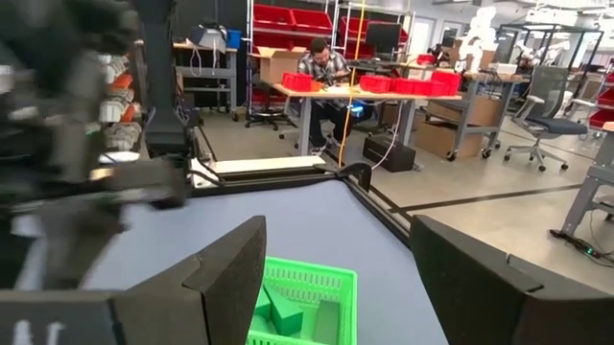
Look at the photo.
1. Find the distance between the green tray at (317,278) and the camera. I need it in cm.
~38 cm
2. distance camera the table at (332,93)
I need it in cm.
~244 cm
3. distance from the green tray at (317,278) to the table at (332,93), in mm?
~2206 mm
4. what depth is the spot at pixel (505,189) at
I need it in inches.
~110 in
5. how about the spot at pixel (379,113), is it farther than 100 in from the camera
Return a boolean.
true
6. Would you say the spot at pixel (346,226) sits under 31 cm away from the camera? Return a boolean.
false
